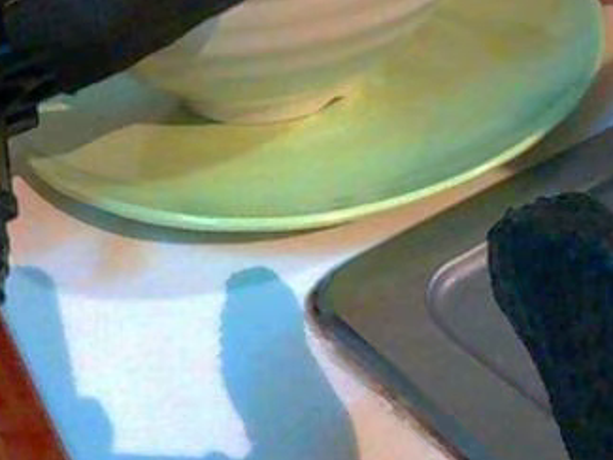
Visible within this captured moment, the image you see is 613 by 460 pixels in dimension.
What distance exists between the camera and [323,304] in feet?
0.630

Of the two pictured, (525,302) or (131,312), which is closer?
(525,302)

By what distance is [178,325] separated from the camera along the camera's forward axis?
19.6 centimetres

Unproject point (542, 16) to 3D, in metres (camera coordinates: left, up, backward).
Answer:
(-0.087, 0.080, -0.287)

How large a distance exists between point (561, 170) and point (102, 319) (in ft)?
0.447

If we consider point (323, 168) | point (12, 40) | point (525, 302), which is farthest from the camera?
point (323, 168)

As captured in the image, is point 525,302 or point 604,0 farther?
point 604,0

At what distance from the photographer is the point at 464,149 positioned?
0.222 m

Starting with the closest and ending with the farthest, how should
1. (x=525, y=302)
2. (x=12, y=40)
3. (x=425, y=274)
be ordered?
1. (x=525, y=302)
2. (x=12, y=40)
3. (x=425, y=274)

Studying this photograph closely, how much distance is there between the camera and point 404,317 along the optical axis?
0.609 feet

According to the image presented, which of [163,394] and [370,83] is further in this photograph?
[370,83]

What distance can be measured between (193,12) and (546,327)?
10.4 centimetres

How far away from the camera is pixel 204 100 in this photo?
24.1cm

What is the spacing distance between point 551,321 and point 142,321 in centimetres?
12.9

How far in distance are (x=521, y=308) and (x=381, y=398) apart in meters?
0.076

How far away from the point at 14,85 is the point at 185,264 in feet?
0.237

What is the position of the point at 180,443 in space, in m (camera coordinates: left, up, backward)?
(0.028, -0.046, -0.167)

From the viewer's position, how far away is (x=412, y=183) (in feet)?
0.691

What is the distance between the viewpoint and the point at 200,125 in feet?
0.862

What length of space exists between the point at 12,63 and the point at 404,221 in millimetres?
112

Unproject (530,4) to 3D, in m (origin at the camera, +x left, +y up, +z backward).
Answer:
(-0.085, 0.087, -0.295)

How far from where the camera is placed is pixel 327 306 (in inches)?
7.53

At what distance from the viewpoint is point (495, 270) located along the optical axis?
10.5 centimetres
